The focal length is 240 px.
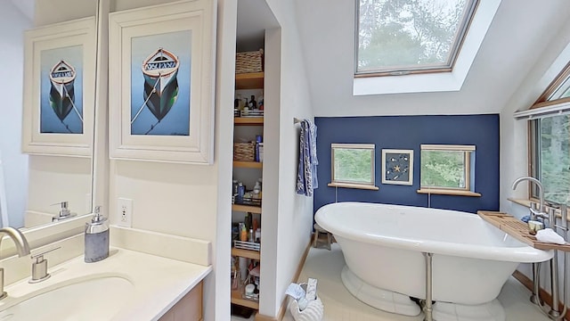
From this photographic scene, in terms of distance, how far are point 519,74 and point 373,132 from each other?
149 centimetres

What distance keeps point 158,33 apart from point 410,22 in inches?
92.7

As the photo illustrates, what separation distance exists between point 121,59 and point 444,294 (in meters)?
2.62

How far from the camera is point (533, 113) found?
90.1 inches

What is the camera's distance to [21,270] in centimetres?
81

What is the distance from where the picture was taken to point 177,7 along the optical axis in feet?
3.14

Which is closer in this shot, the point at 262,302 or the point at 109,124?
the point at 109,124

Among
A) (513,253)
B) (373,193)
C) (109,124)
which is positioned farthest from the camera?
(373,193)

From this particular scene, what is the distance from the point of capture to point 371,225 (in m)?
2.90

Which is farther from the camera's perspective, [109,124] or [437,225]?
[437,225]

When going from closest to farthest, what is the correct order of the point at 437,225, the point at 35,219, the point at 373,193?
1. the point at 35,219
2. the point at 437,225
3. the point at 373,193

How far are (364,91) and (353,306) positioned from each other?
7.54 feet

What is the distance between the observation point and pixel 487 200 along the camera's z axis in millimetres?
2855

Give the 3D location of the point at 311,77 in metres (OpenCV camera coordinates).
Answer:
(0.31, -0.98, 2.82)

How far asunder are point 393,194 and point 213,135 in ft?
9.38

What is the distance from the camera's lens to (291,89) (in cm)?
210

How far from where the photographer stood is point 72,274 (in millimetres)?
856

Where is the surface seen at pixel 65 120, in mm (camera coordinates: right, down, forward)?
(-950, -172, 1036)

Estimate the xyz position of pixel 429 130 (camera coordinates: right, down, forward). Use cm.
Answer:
(182, -38, 302)

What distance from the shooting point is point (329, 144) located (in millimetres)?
3391

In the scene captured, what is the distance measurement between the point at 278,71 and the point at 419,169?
7.69 ft

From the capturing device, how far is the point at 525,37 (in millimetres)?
2051

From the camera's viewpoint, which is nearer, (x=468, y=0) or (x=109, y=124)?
(x=109, y=124)
